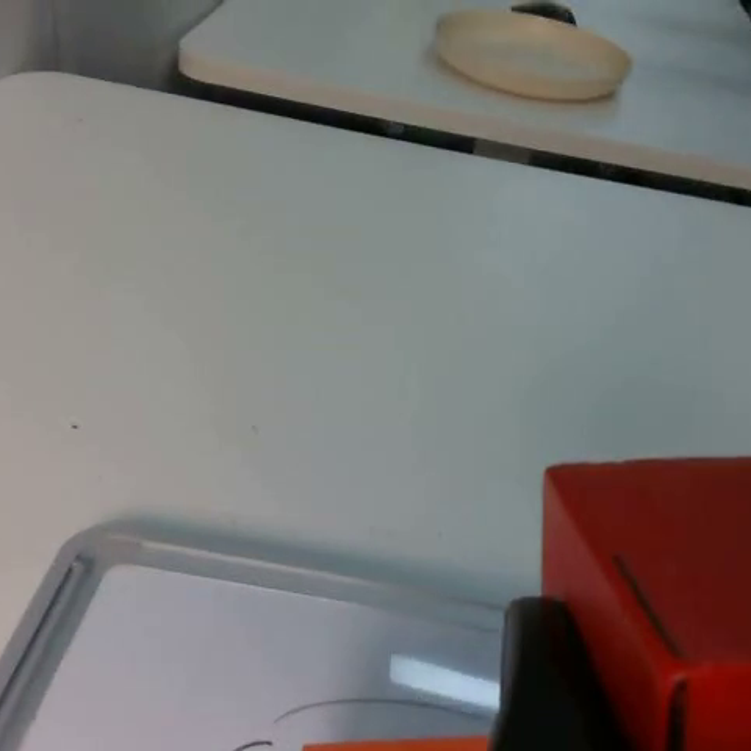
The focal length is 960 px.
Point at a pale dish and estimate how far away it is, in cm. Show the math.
Pixel: (532, 53)
Endpoints: (436, 35), (625, 77)
Span in pixels = √((625 − 436)² + (77 − 35)²) = 194 px
Real span ≈ 18.7 cm
Depth = focal length × real span / span in pixels = 960 × 18.7 / 194 = 92.5 cm
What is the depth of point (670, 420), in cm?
46.1
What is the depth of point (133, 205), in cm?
56.4
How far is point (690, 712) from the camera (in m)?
0.083
